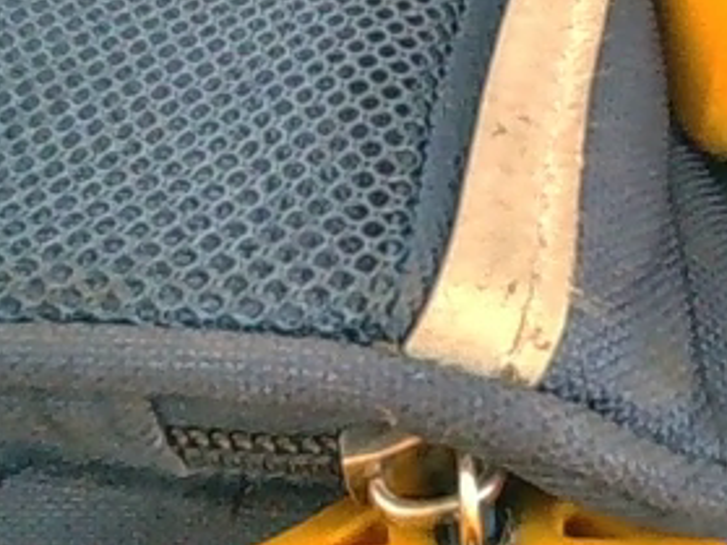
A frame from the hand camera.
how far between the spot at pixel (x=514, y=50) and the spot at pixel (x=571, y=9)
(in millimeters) 8 millimeters
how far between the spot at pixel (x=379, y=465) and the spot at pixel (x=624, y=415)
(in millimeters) 19 millimeters
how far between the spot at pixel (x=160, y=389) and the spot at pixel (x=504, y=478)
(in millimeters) 28 millimeters
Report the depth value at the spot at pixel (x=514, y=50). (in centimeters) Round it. 9 centimeters
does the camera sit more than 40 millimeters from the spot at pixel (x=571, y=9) Yes
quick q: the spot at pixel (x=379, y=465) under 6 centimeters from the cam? No
